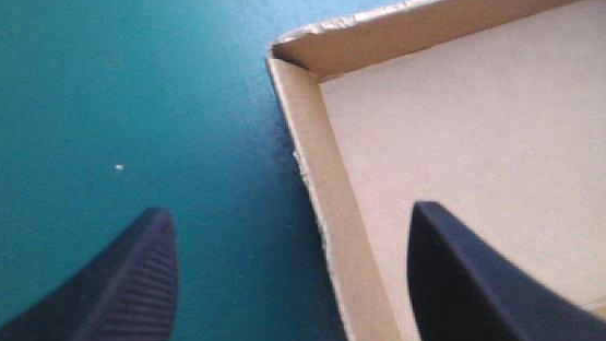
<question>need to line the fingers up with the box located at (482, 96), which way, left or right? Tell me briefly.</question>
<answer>From what I can see, right.</answer>
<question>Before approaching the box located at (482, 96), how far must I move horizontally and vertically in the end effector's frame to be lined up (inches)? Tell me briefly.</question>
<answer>It's 4.5 in to the right and 1.5 in down.</answer>
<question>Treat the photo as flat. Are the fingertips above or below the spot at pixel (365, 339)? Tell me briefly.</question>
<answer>The fingertips appear above the spot at pixel (365, 339) in the photo.</answer>
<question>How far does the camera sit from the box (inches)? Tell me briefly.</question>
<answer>It's 12.6 in away.</answer>
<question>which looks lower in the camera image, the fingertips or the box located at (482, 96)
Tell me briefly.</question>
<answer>The fingertips are lower in the camera image.</answer>
